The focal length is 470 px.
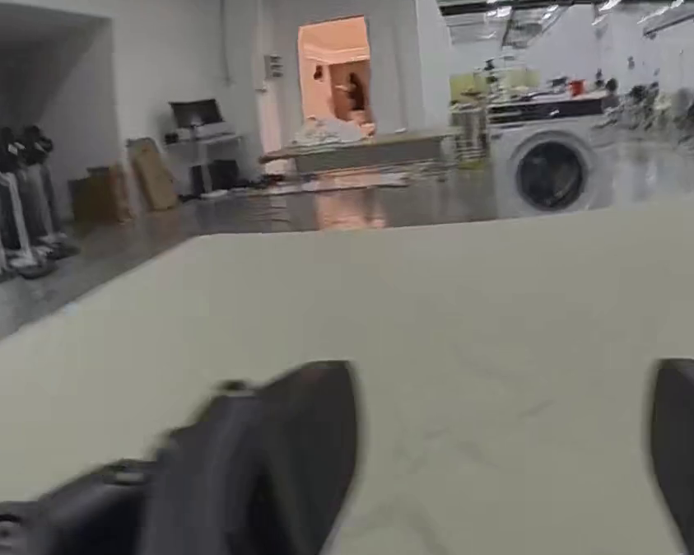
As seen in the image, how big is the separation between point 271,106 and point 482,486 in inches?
288.75

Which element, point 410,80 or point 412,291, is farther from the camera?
point 410,80

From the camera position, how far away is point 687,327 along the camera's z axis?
1.593 feet

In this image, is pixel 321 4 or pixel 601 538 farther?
pixel 321 4

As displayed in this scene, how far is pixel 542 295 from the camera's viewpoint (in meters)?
0.686

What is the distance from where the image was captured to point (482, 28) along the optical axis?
7.420 m

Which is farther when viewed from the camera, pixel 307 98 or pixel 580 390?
pixel 307 98

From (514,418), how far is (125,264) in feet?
11.735

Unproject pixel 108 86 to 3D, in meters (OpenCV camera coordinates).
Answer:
(-3.023, -2.003, 4.999)

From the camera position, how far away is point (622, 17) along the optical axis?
640.0cm

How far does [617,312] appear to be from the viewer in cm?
57.6

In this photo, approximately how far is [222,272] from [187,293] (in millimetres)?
126

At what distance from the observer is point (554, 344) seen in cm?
54.9

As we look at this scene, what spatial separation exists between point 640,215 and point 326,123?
6.060 feet

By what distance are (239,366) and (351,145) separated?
68.67 inches

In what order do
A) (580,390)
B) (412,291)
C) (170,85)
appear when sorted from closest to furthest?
(580,390) < (412,291) < (170,85)

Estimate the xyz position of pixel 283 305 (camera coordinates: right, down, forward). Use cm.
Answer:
(-11.1, 5.0, 83.0)

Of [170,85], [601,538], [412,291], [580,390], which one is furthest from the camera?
[170,85]

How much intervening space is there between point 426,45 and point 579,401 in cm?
738.6

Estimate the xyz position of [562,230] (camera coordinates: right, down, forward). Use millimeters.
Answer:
(476, -95, 958)

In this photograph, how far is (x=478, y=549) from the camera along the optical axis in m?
0.314

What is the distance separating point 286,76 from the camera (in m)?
7.076

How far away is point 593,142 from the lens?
1925 millimetres
